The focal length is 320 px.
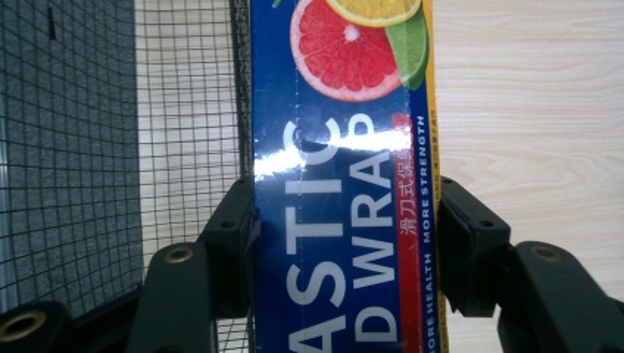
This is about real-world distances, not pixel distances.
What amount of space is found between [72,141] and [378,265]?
2.612 feet

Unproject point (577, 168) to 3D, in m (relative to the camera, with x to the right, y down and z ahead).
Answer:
(0.322, -0.010, 0.384)

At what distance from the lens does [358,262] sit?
0.079m

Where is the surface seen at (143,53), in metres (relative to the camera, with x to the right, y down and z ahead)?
(-0.181, -0.132, 0.340)

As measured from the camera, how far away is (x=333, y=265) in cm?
7.9

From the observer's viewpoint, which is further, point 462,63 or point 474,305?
point 462,63

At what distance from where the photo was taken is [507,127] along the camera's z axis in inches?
14.82

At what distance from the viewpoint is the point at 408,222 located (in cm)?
8.0

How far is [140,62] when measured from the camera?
34.0 cm

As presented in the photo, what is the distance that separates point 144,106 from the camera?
34.0 centimetres

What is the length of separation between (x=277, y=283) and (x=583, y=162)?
45.9cm

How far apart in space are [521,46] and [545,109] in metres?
0.081

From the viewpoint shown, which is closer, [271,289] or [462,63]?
[271,289]

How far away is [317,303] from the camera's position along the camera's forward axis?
78 mm

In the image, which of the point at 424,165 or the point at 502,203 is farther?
the point at 502,203

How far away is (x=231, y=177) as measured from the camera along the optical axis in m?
0.349

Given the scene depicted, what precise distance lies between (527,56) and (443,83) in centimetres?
11.3

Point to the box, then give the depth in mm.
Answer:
[342,221], 80 mm
